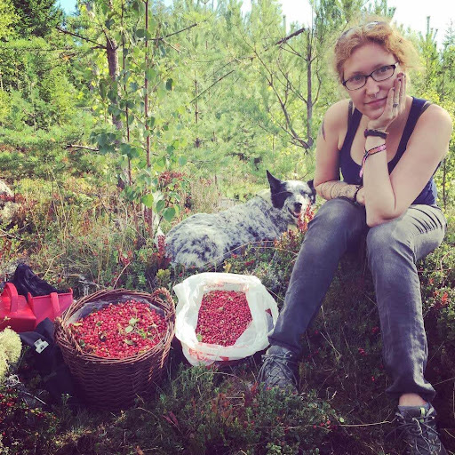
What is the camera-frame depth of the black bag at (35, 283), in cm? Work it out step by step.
Opposite edges: (20, 263), (62, 293)
True size across the line of sight ≈ 37.8 cm
Size in the image = √((62 - 20)² + (293 - 263)²) = 52 px
Focal length ≈ 380 px
Distance = focal length · true size / size in the image = 380 · 37.8 / 52 = 276.2 cm
